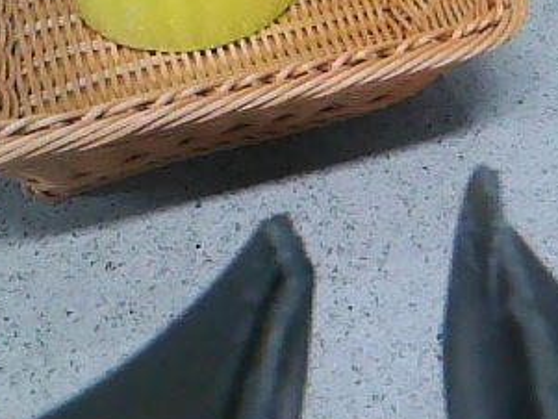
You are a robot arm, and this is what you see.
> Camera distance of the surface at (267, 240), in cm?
10.6 centimetres
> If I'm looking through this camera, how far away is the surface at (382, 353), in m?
0.334 metres
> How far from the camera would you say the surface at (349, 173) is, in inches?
15.1 inches
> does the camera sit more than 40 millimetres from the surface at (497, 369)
yes
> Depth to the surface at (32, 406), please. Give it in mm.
336 millimetres
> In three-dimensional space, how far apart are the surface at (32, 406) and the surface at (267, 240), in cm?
25.1 centimetres
